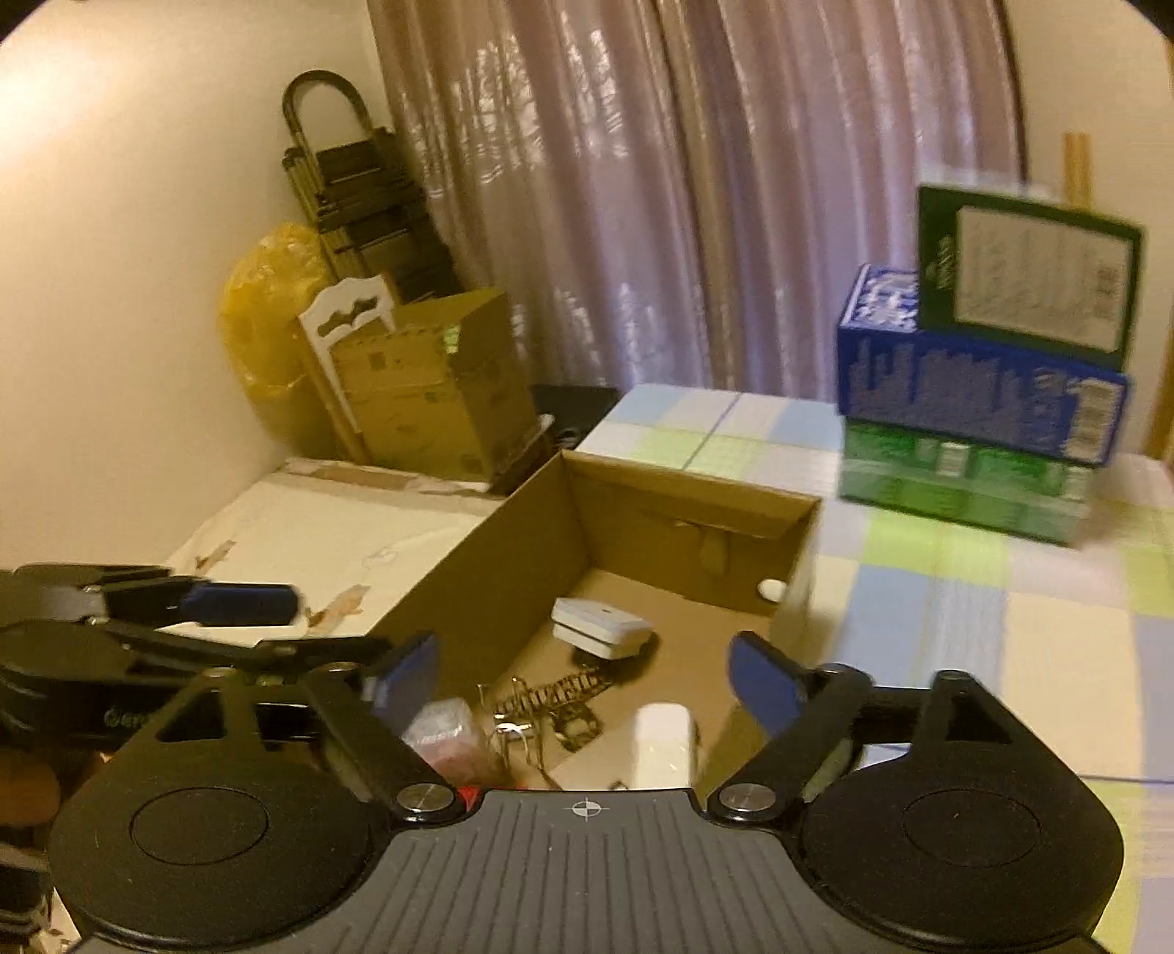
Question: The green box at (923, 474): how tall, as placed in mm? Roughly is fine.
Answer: 85

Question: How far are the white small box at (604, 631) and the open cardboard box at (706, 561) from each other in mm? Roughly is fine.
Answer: 99

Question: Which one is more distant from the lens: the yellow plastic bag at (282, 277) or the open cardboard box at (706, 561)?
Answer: yellow plastic bag

